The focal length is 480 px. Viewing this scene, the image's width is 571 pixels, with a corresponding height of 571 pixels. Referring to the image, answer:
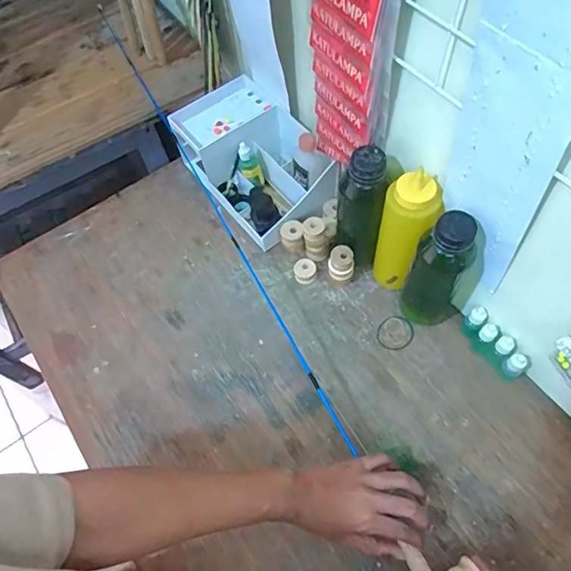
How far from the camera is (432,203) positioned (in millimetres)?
523

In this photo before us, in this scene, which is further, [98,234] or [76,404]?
[98,234]

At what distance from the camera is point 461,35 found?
1.302 ft

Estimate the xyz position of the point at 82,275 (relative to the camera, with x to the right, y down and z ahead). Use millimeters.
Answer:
(-301, -15, 711)

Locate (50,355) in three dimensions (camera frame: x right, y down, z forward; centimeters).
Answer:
(-31.3, 9.3, 63.7)

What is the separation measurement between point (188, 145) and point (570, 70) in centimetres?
56.9

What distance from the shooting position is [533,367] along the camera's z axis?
1.909 ft

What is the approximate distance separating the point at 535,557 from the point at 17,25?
110.1cm

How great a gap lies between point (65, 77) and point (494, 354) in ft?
2.542

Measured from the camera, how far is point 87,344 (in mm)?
647

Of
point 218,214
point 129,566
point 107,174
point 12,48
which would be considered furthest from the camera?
point 107,174

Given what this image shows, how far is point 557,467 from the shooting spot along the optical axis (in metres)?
0.540

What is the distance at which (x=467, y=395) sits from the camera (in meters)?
0.589

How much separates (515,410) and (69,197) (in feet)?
3.778

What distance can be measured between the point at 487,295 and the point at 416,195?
16.6 centimetres

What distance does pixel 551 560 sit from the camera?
501 millimetres

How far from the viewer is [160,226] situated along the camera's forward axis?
74.6cm

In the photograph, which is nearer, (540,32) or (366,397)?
(540,32)

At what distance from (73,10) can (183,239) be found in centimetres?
51.2

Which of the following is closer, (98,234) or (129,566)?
(129,566)

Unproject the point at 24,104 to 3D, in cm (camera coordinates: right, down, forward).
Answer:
(-40.9, -28.3, 75.1)

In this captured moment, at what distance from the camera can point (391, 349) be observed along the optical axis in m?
0.626

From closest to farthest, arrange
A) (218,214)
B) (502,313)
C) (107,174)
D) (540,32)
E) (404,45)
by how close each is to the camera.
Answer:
1. (540,32)
2. (404,45)
3. (502,313)
4. (218,214)
5. (107,174)
